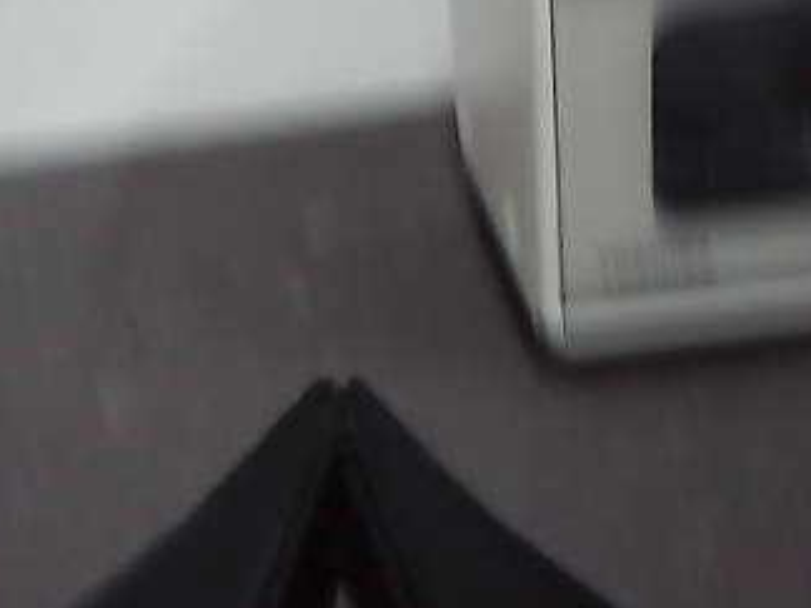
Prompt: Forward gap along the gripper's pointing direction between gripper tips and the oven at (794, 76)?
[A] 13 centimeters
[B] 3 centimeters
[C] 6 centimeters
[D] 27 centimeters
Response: D

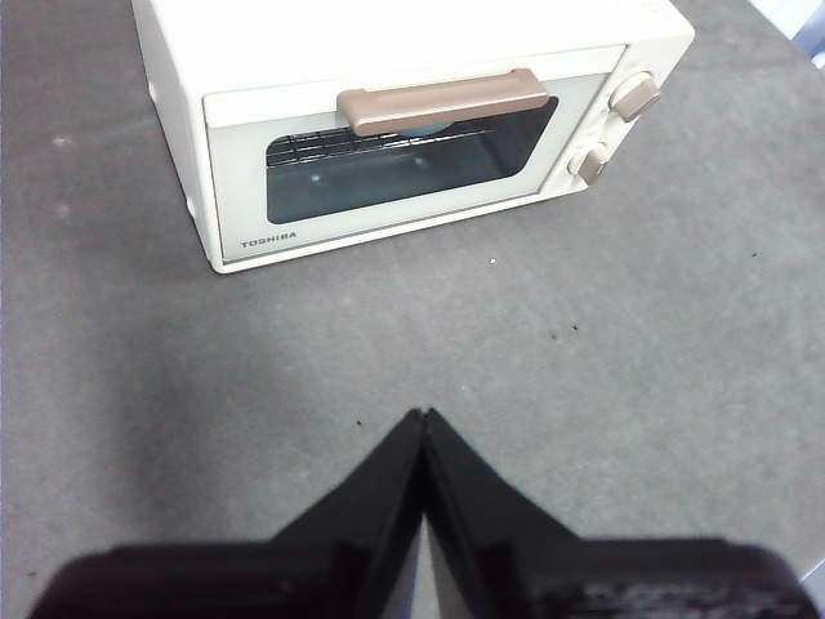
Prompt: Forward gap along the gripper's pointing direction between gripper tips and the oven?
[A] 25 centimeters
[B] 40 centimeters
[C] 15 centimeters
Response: A

